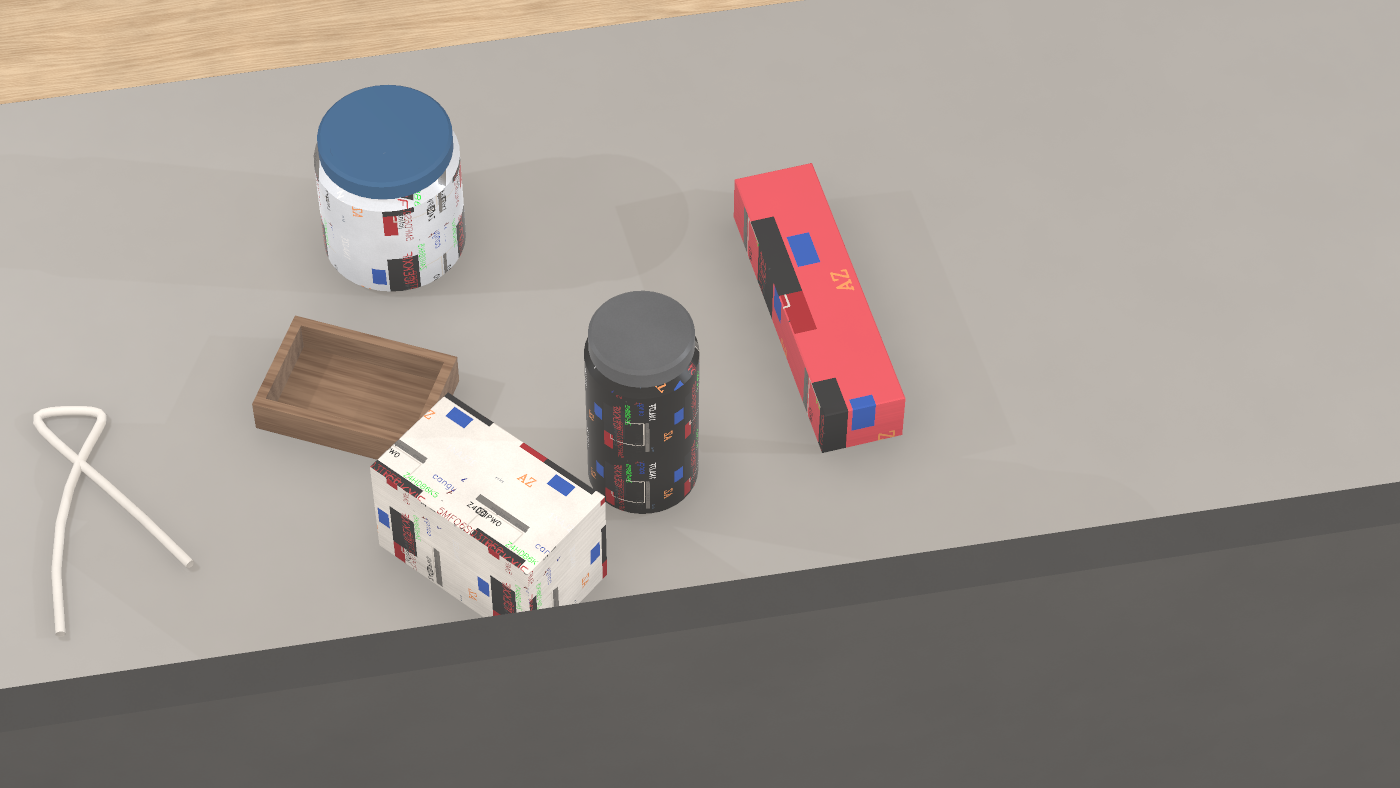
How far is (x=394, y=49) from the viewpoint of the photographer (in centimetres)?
319.4

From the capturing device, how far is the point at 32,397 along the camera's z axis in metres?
2.042

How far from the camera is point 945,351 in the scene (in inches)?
81.38

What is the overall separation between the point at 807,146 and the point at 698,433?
0.266 meters

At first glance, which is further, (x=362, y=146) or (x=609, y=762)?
(x=362, y=146)

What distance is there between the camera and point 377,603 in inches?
77.06

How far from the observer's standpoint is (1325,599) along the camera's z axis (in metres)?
1.453

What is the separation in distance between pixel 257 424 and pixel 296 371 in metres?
0.044

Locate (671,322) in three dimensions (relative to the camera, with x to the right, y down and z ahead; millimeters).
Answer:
(-16, -39, 1906)

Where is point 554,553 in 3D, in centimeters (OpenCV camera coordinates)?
(-7.9, 8.7, 189.1)

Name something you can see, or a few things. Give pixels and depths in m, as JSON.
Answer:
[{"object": "jar", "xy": [390, 188], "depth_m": 2.013}]

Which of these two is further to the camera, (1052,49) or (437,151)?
(1052,49)

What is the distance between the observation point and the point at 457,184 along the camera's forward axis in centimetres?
205.3

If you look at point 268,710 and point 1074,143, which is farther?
point 1074,143

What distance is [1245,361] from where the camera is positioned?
2064 millimetres

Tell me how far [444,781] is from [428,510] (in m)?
0.475

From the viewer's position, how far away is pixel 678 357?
1.891 meters

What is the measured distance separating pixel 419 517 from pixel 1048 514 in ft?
1.196
